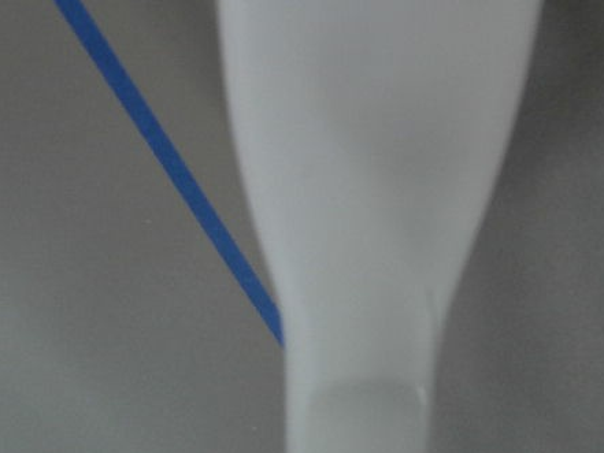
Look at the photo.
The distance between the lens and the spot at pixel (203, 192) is 22.6 cm.
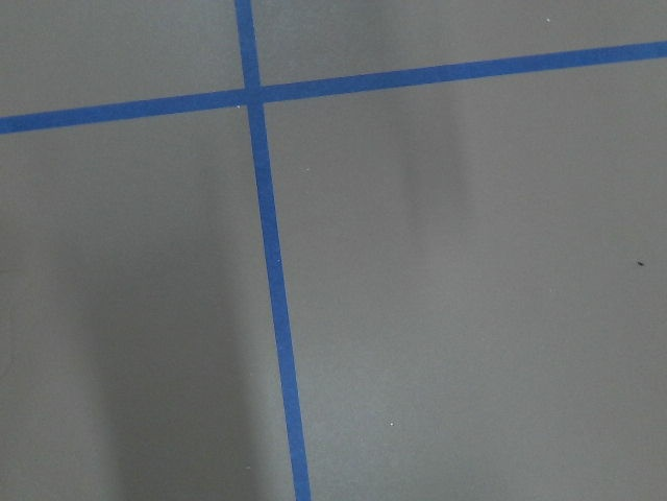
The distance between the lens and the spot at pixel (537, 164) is 30.3 cm.
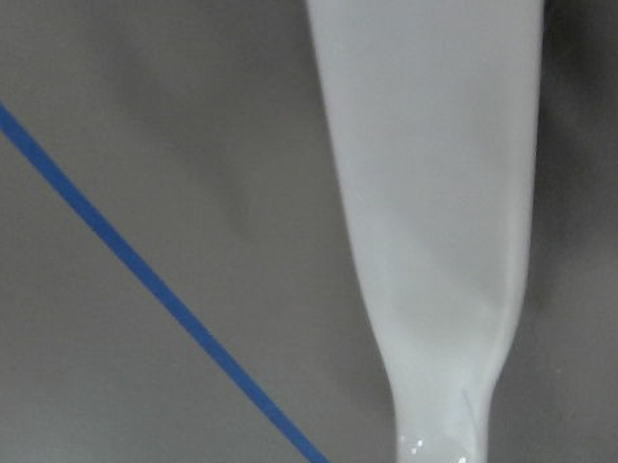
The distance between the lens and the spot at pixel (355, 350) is 23.2 cm.
